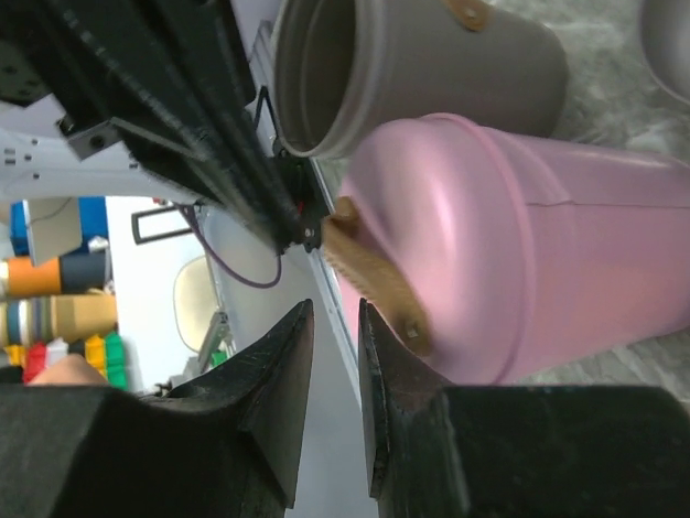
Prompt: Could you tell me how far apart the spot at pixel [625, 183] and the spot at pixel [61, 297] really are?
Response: Looks like 275cm.

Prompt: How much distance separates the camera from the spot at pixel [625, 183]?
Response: Approximately 16cm.

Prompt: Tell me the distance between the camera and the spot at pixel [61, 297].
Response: About 235cm from the camera.

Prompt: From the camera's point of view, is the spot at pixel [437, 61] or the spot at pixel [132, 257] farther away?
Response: It's the spot at pixel [132, 257].

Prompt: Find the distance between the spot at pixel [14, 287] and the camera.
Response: The spot at pixel [14, 287] sits about 237cm away.

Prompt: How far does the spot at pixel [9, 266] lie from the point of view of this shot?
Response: That's 238cm.

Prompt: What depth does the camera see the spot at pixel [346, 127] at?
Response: Approximately 22cm.

